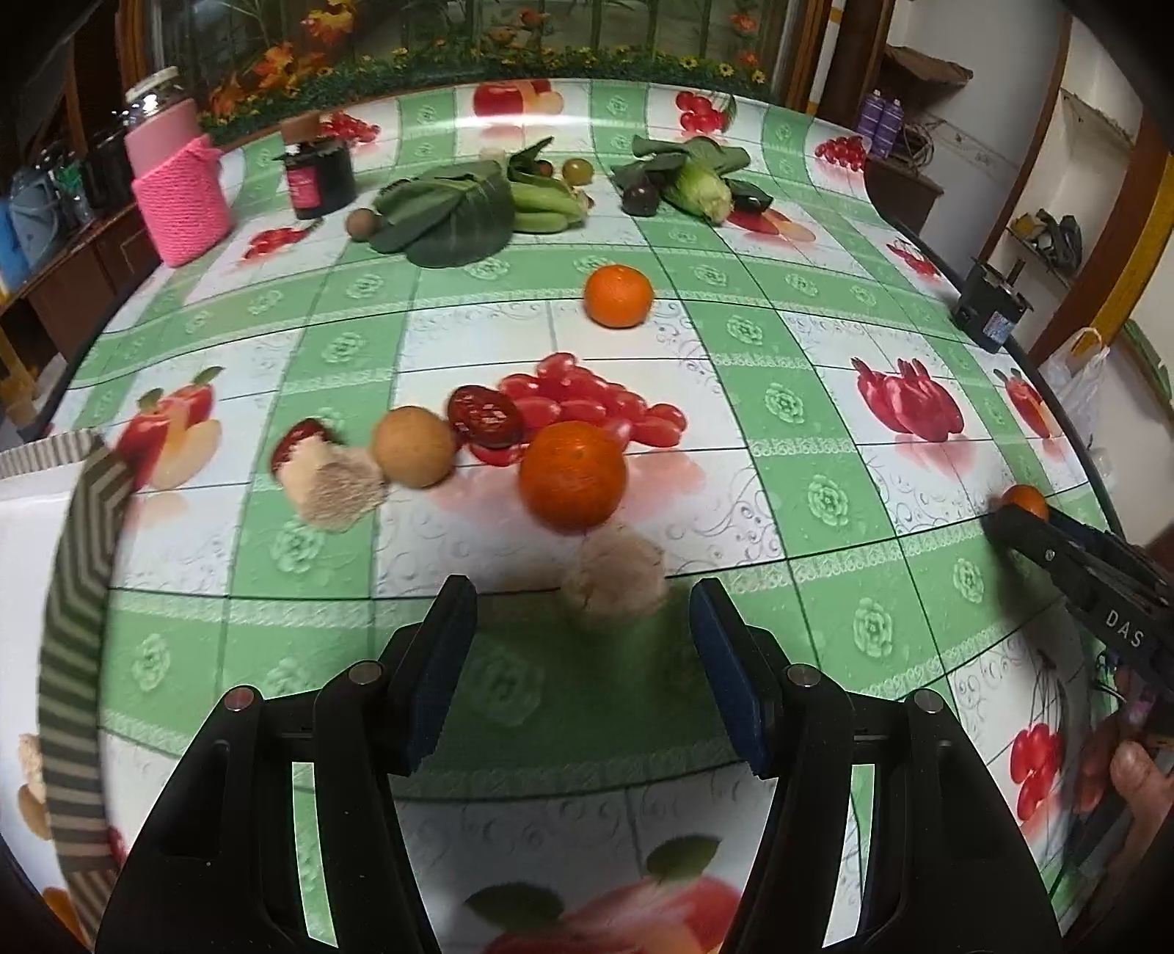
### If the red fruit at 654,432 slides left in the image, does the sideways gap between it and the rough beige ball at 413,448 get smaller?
Yes

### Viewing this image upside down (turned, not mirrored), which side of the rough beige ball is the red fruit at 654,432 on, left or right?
Left

